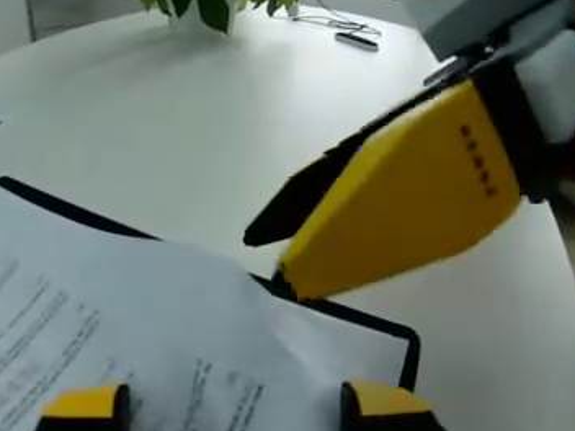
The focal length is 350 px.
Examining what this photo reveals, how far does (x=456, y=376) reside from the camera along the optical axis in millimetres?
141

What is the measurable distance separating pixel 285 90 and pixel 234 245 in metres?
0.269

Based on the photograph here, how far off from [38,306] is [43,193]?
0.110 m

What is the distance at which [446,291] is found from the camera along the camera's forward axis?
0.184 meters

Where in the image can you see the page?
[36, 327]

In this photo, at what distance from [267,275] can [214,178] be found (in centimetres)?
9.2

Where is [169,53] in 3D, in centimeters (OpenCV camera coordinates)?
(-19.2, -28.1, 51.6)

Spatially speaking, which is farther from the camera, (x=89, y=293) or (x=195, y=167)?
(x=195, y=167)

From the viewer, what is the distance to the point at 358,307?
16.8cm

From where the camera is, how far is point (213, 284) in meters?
0.154

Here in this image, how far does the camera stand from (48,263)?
150 mm

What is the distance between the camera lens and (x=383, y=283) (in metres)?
0.183

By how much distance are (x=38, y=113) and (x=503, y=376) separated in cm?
48.3

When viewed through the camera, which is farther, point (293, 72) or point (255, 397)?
point (293, 72)

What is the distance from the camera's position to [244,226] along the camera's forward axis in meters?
0.204

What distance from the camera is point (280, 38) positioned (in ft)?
2.213

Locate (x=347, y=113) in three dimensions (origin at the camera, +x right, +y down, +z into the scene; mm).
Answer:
(67, -111, 362)

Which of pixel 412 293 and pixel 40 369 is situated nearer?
pixel 40 369
